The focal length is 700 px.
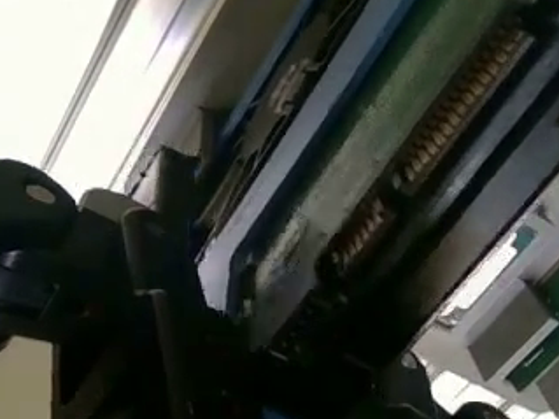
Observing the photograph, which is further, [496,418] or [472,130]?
[496,418]

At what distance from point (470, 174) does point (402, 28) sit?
0.029 meters

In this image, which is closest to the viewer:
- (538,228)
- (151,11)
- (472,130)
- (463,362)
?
(472,130)

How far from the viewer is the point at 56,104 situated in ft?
0.754

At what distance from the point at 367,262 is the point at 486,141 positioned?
0.076ft

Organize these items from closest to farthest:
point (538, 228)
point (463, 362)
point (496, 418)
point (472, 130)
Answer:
point (472, 130), point (496, 418), point (538, 228), point (463, 362)

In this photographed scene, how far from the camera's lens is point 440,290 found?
103mm

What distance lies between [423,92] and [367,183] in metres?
0.015

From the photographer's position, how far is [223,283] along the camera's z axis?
0.421 feet

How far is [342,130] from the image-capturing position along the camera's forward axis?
0.116 m

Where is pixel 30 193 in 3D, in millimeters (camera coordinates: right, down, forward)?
(-38, -2, 105)

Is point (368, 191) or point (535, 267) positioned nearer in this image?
point (368, 191)

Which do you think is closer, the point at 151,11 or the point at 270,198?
the point at 270,198

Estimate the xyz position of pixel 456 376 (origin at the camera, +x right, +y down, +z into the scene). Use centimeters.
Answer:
(7.3, 7.0, 29.2)

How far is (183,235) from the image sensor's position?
12.7 centimetres

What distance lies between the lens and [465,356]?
276mm

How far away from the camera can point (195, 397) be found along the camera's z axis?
8.1cm

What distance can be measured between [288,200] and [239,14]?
0.109 m

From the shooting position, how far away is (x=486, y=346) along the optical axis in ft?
0.870

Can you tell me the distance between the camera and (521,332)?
254 mm

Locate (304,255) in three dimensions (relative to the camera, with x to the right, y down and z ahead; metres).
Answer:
(0.004, 0.007, 0.109)
